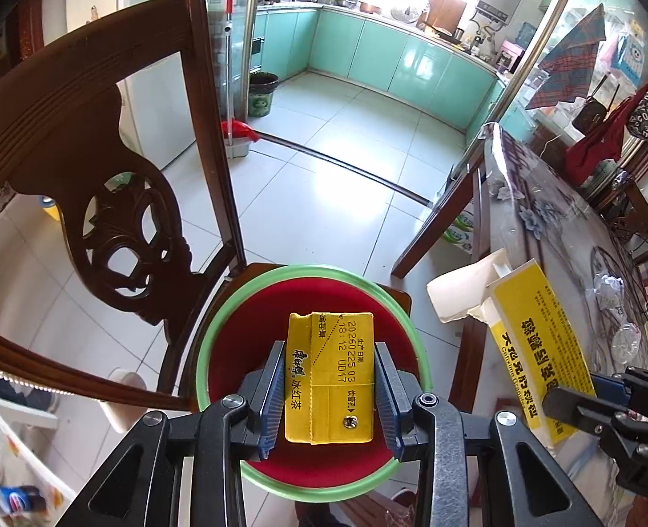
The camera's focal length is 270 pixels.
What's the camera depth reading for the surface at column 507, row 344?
137 millimeters
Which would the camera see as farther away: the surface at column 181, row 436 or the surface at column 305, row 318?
the surface at column 305, row 318
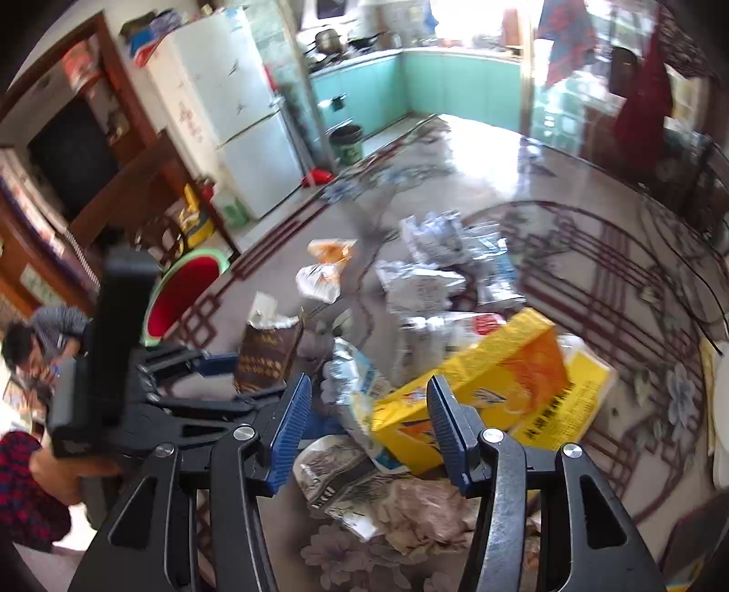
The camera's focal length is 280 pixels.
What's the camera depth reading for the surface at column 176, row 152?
547 millimeters
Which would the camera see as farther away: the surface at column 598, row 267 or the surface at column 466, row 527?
the surface at column 598, row 267
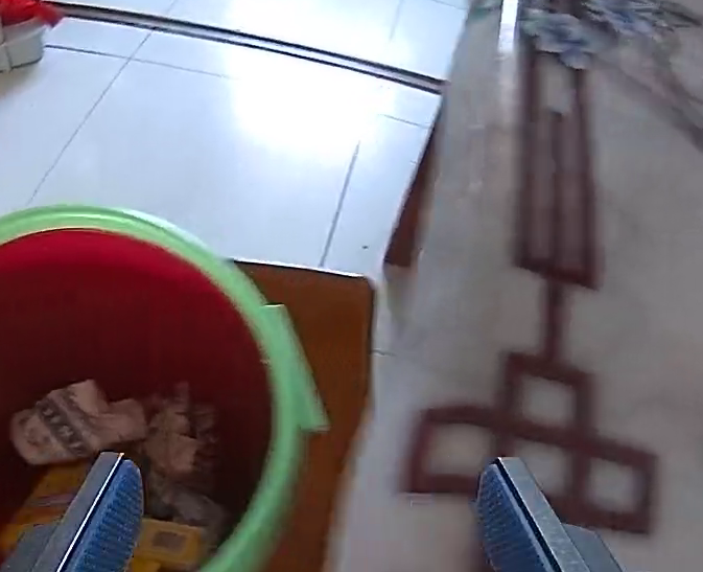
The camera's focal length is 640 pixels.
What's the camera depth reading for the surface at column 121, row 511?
104 millimeters
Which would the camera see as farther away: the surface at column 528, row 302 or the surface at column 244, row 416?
the surface at column 244, row 416
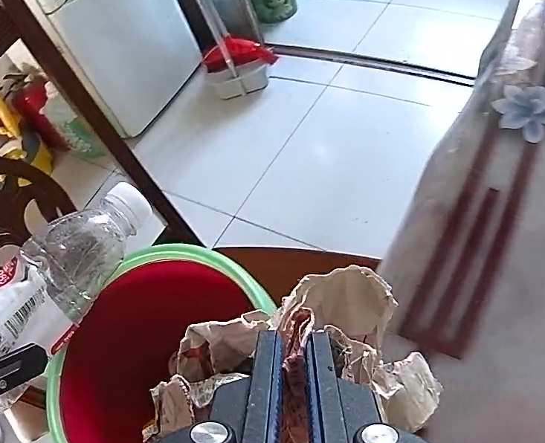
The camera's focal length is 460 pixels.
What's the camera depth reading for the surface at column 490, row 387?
220 millimeters
